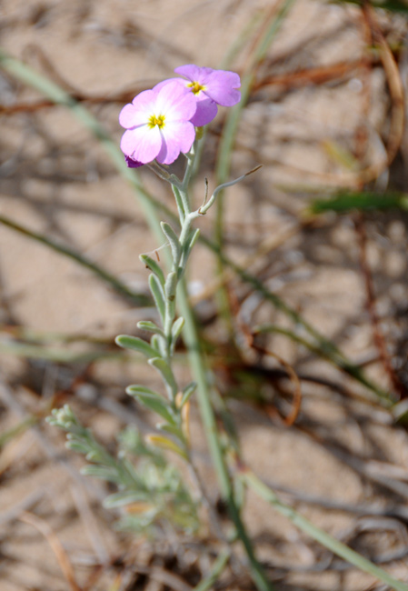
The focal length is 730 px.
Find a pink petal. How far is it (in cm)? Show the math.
Position in the image: (175, 141)
Endpoints: (162, 163), (188, 121)
Apparent size = sqrt((188 - 162)^2 + (163 - 121)^2) = 49 px
Real size ≈ 1.1 cm
Distance from the camera = focal length * real size / apparent size = 730 * 1.1 / 49 = 16.4 cm
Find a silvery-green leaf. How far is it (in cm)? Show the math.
Position in the image: (158, 295)
Endpoints: (152, 275), (164, 323)
Apparent size = sqrt((164 - 152)^2 + (323 - 275)^2) = 49 px
Real size ≈ 1.3 cm
Distance from the camera = focal length * real size / apparent size = 730 * 1.3 / 49 = 19.4 cm
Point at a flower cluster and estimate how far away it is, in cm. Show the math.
Position in the image: (174, 114)
Endpoints: (123, 152), (233, 72)
Apparent size = sqrt((233 - 123)^2 + (152 - 72)^2) = 136 px
Real size ≈ 3.1 cm
Distance from the camera = focal length * real size / apparent size = 730 * 3.1 / 136 = 16.6 cm
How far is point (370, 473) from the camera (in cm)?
28.4
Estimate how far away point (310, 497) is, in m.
0.281
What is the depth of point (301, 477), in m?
0.285
